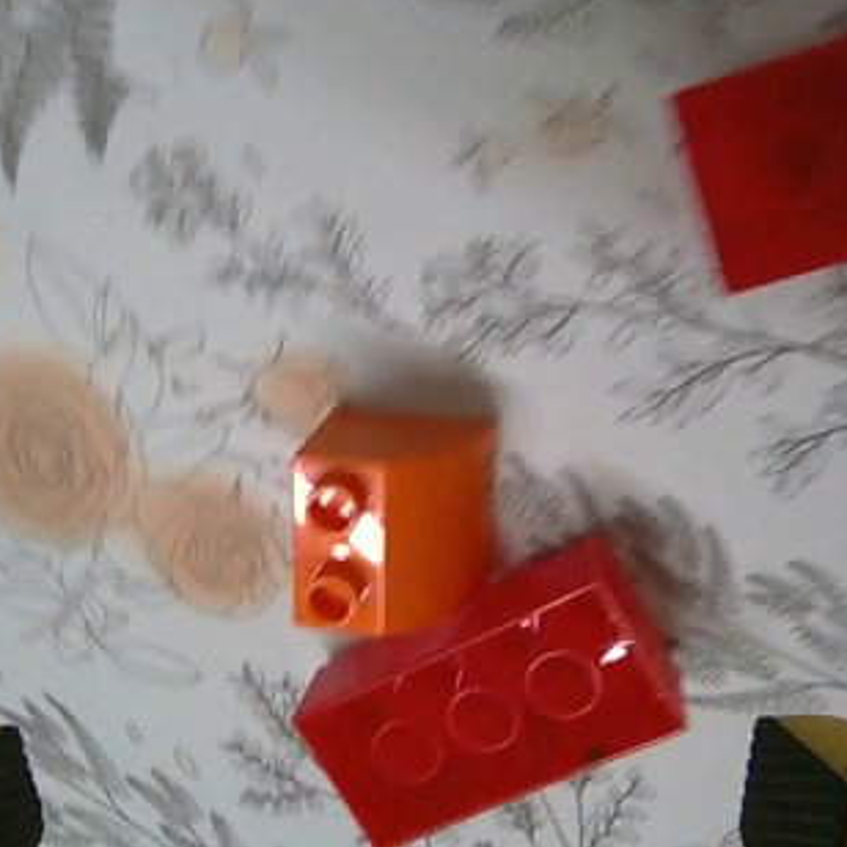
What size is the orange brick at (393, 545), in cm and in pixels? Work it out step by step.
True span ≈ 4.0 cm
Opposite edges: (392, 634), (396, 412)
Span in pixels = √((396 - 392)² + (634 - 412)²) = 222 px
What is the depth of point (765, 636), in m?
0.198
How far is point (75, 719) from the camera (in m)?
0.234
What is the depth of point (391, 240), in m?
0.195
